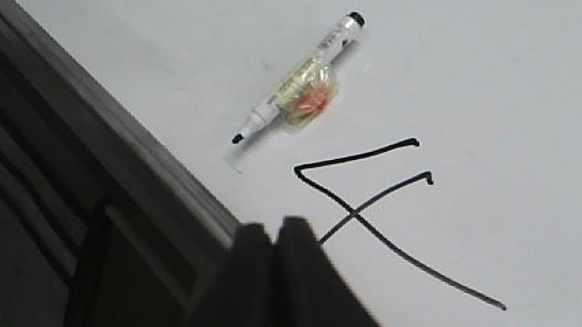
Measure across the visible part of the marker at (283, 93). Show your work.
Real span ≈ 13.3 cm
Endpoints: (235, 143), (361, 15)
Span in the image = √((361 - 235)² + (143 - 15)²) = 180 px
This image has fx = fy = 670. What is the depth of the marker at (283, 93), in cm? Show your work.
Depth = focal length × real span / span in the image = 670 × 13.3 / 180 = 49.5 cm
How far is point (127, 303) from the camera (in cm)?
62.8
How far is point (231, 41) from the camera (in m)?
0.541
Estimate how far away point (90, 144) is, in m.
0.593
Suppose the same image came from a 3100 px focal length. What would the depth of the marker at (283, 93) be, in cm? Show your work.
Depth = focal length × real span / span in the image = 3100 × 13.3 / 180 = 229.1 cm
